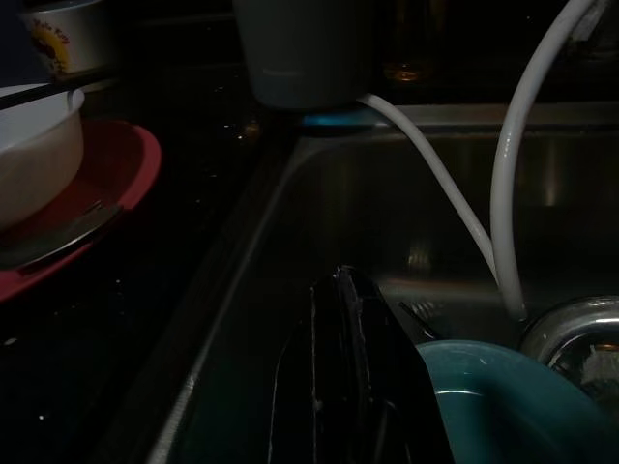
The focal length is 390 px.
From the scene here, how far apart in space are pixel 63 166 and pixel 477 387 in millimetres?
311

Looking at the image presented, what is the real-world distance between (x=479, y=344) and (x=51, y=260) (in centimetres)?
28.9

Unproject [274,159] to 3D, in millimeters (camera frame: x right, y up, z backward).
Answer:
(-27, 50, -301)

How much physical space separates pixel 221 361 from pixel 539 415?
212 mm

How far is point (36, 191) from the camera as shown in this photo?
206mm

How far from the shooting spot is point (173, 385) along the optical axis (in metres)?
0.17

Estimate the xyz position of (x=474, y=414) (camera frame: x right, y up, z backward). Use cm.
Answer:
(11.8, -13.6, -27.3)

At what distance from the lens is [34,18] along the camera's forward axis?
37.7 cm

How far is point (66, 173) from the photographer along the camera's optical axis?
222 mm

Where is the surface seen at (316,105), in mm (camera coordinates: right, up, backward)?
(6, 97, -317)

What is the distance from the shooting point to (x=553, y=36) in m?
0.19

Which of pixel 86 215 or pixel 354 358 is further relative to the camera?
pixel 86 215

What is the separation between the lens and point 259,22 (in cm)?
28.7

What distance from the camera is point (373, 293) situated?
0.289 ft

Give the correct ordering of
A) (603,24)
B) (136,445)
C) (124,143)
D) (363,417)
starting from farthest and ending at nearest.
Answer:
1. (603,24)
2. (124,143)
3. (136,445)
4. (363,417)

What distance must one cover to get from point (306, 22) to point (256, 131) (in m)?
0.09

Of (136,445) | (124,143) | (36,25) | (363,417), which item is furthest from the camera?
(36,25)

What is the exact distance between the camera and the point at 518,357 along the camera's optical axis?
28.3 centimetres

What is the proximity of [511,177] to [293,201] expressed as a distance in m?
0.16

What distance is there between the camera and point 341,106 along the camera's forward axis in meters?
0.33

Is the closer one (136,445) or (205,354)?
(136,445)

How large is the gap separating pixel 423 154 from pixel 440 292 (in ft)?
0.50

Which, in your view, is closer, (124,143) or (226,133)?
(124,143)
